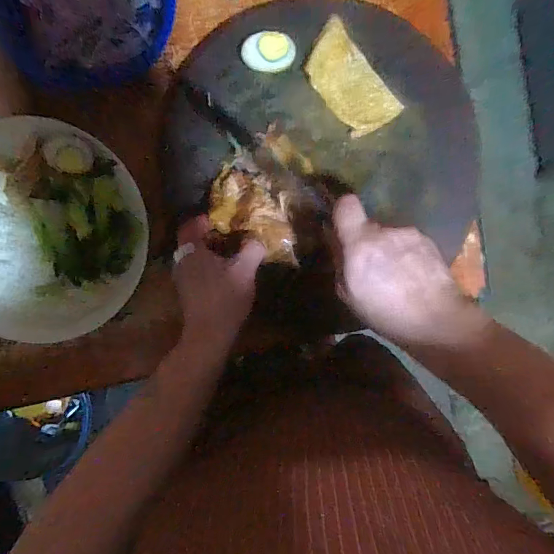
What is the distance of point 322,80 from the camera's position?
1.376ft

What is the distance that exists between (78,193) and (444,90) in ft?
1.38

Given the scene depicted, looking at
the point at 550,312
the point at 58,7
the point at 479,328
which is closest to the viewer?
the point at 479,328

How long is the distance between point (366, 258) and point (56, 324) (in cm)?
36.4

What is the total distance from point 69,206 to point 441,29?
479mm

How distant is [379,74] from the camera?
0.43m

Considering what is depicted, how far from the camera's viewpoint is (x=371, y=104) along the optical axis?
0.43m

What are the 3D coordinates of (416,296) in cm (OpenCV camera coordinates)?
(10.1, 1.5, 28.0)

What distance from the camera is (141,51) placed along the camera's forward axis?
437 millimetres

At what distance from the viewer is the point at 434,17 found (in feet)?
1.50

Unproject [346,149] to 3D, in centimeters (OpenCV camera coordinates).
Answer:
(7.8, -14.3, 43.1)

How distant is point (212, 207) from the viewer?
39.8cm

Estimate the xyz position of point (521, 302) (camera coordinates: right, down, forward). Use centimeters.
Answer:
(93.3, 9.7, 146.5)

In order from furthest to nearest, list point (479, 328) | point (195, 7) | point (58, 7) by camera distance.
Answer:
point (195, 7) → point (58, 7) → point (479, 328)

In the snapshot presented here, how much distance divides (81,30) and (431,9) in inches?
15.71

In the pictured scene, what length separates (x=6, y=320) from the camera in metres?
0.43

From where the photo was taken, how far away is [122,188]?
42.2cm

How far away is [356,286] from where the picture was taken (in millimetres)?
291

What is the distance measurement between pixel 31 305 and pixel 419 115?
0.49 metres

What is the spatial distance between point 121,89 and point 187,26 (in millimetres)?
108

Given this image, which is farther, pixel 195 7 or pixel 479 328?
pixel 195 7

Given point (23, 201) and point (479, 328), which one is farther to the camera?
point (23, 201)

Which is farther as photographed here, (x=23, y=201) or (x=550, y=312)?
(x=550, y=312)
